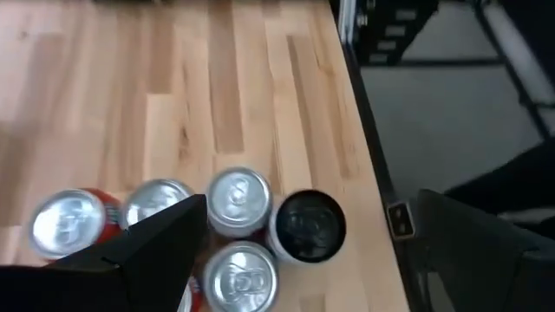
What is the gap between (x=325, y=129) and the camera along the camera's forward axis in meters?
0.427

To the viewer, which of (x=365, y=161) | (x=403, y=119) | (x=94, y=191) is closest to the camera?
(x=94, y=191)

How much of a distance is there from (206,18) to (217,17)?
18 mm

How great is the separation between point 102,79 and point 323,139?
1.109 ft

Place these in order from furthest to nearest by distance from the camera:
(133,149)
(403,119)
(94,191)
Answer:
1. (403,119)
2. (133,149)
3. (94,191)

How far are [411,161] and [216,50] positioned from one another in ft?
1.162

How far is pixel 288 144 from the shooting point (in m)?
0.409

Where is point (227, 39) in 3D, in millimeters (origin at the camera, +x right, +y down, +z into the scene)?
(-86, -199, 468)

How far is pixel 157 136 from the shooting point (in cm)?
38.7

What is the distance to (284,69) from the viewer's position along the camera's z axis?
18.11 inches

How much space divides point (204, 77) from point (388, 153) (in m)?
0.305

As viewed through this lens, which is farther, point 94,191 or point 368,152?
point 368,152

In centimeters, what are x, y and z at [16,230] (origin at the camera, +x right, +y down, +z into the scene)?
(-30.4, 8.4, 32.1)

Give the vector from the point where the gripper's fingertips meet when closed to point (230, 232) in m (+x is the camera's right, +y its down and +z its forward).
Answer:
(-0.052, 0.044, 0.130)

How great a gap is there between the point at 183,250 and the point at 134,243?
2.3 centimetres

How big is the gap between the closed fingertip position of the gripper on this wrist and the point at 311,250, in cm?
10.8

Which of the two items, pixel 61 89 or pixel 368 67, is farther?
pixel 368 67

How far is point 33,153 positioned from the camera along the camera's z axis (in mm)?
356

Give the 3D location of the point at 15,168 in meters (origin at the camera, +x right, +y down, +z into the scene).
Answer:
(-0.329, 0.013, 0.346)

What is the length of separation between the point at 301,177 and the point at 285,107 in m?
0.113

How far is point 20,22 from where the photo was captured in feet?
1.396

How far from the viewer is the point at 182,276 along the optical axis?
87mm

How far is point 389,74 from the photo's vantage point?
48.6 centimetres

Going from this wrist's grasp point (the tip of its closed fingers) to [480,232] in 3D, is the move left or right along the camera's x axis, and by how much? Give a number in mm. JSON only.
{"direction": "right", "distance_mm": 43}

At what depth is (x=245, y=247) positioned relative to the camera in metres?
0.233

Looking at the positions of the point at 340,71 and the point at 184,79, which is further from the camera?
the point at 340,71

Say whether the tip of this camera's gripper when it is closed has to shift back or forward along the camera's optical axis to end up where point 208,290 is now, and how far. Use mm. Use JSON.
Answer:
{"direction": "forward", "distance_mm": 109}
